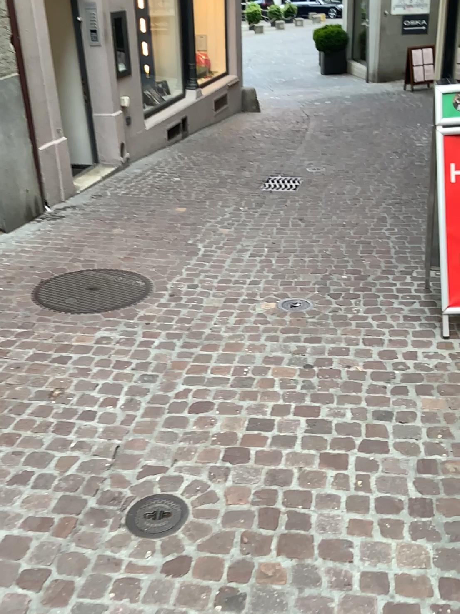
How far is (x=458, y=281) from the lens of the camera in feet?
10.9

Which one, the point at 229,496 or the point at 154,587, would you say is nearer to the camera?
the point at 154,587

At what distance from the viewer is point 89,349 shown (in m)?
3.39

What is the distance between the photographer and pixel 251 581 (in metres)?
1.92

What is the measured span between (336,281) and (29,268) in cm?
207

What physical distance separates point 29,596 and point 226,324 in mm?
1944

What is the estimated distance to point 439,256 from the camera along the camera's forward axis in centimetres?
341

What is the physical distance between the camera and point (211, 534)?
2.12m

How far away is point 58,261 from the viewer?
183 inches

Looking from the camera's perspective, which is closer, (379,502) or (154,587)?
(154,587)

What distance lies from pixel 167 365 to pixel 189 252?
1730 millimetres

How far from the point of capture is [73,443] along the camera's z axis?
2.63 m

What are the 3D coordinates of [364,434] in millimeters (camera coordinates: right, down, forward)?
(518, 490, 2570)

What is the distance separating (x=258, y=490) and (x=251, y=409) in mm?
545

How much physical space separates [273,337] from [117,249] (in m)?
1.85

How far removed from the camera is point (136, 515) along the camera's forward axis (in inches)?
88.0

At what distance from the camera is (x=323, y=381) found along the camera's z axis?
2.99 m

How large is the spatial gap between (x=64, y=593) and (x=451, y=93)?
2.94 meters

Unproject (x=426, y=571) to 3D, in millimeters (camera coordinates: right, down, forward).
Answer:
(560, 753, 1903)

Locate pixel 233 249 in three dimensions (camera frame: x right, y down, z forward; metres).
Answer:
(0.02, -0.42, 4.86)
